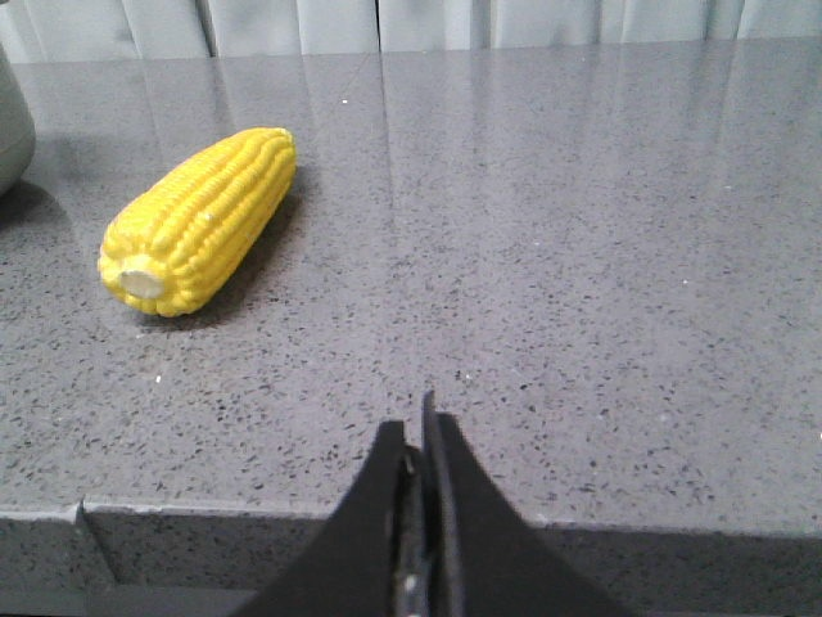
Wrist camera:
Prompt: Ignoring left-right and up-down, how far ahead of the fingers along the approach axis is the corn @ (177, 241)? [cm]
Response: 14.4 cm.

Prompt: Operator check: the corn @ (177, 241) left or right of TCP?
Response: Left.

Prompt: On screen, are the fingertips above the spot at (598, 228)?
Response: No.

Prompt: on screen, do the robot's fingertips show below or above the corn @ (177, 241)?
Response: Below.

